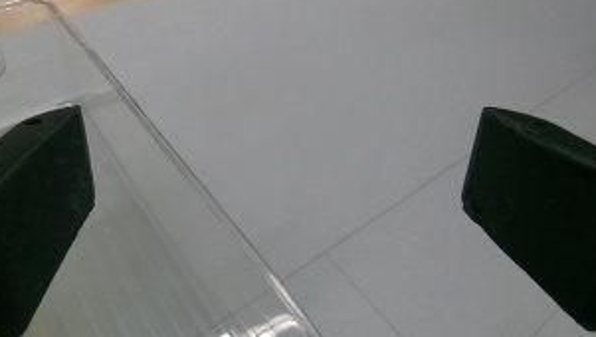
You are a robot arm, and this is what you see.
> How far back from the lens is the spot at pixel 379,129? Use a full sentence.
The scene depth at the spot at pixel 379,129 is 30.4 centimetres.
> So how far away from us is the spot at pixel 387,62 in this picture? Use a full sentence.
The picture puts the spot at pixel 387,62 at a depth of 36.1 centimetres.
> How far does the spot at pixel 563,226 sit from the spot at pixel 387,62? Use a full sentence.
The straight-line distance between the spot at pixel 387,62 and the spot at pixel 563,226 is 30.2 centimetres.
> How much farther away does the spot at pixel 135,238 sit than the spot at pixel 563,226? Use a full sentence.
Subtracting the depth of the spot at pixel 563,226 from that of the spot at pixel 135,238 gives 14.2 centimetres.
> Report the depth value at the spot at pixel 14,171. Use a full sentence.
The distance between the lens and the spot at pixel 14,171 is 6.5 centimetres.
